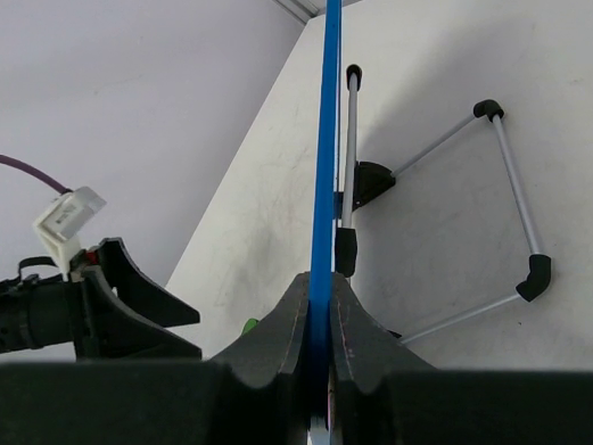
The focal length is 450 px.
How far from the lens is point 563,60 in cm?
28.5

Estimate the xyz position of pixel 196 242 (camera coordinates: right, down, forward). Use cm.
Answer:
(-17.1, 3.6, 77.4)

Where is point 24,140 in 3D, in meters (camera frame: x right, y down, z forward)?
(-0.422, -0.127, 0.714)

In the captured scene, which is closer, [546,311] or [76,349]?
[546,311]

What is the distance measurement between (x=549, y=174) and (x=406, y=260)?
11.3 cm

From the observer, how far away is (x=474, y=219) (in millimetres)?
291

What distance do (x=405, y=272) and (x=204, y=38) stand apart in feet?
2.021

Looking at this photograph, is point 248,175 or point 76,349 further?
point 248,175

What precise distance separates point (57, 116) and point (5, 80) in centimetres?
8.0

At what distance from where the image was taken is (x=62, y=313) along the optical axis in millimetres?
372

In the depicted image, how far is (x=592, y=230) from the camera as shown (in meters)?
0.222

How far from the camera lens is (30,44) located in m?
0.684

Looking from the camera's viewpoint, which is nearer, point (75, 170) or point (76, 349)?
point (76, 349)

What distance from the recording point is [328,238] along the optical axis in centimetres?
12.6

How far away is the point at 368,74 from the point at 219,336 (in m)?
0.356

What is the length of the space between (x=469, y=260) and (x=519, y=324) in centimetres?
5.7

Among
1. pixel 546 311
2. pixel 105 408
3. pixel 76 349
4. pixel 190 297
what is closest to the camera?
pixel 105 408

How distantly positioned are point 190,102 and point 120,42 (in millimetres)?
139

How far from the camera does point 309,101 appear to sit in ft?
2.051

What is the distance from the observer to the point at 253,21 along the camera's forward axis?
79.2 cm

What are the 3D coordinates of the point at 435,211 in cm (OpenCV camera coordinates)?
(10.3, -0.8, 32.5)

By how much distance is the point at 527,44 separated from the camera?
31.9 cm

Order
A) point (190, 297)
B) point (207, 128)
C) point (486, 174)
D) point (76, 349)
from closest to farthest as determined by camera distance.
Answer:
point (486, 174) → point (76, 349) → point (190, 297) → point (207, 128)
